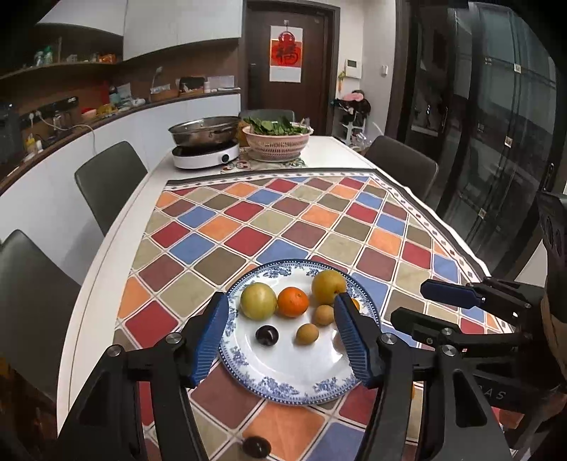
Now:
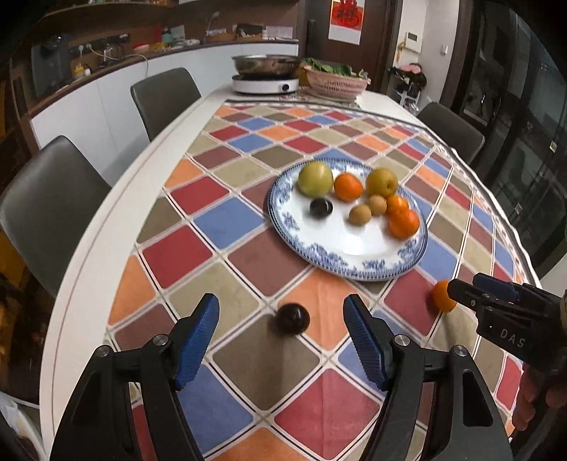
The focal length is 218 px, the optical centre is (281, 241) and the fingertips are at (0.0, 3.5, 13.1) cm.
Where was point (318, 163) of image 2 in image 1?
[259, 282]
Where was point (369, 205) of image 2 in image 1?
[316, 321]
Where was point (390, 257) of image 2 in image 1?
[341, 372]
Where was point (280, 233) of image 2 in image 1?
[231, 373]
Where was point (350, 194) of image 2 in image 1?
[296, 311]
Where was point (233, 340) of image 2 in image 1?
out of view
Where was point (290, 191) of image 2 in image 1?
[235, 318]
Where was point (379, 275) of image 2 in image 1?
[330, 395]
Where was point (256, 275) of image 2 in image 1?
[219, 411]
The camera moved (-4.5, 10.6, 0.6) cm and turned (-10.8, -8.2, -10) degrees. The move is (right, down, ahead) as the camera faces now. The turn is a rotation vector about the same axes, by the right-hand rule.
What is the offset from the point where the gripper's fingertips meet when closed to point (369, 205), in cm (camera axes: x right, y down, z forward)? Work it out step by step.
Match in image 1: (316, 321)
Lens distortion: too large to triangulate
Depth by eye ≈ 27.0 cm
Right of the camera ≈ 11.7 cm
Down from the camera ≈ -4.7 cm
From the fingertips = (right, down, depth) − fingertips = (11.7, -4.7, 27.0) − (0.0, 3.5, 13.1) = (11.7, -8.2, 13.9) cm
Is that point where the fingertips would close? no
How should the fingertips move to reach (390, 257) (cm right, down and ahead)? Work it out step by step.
Match in image 1: (341, 372)
Lens distortion: too large to triangulate
Depth by eye ≈ 22.5 cm
Right of the camera ≈ 12.4 cm
Down from the camera ≈ 1.9 cm
From the fingertips = (right, down, depth) − fingertips = (12.4, 1.9, 22.5) − (0.0, 3.5, 13.1) = (12.4, -1.6, 9.4) cm
Is that point where the fingertips would close? no
